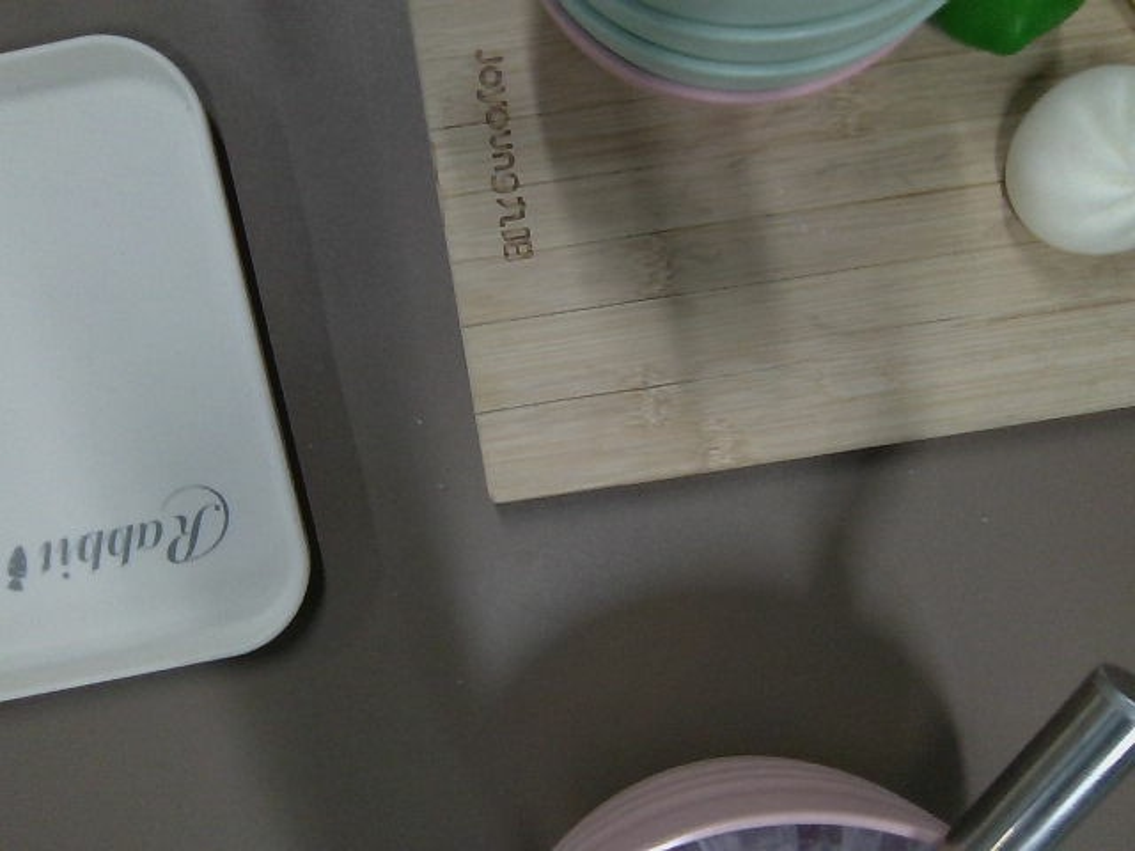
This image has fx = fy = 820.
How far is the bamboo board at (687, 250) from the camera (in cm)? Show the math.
Physical size ~ 21.1 cm
Endpoints: (449, 250), (1056, 250)
Apparent size = 1056 - 449 = 607 px
Distance from the camera = focal length * physical size / apparent size = 820 * 21.1 / 607 = 28.5 cm
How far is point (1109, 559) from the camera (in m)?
0.316
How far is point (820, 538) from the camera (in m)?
0.313
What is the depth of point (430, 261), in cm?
29.9
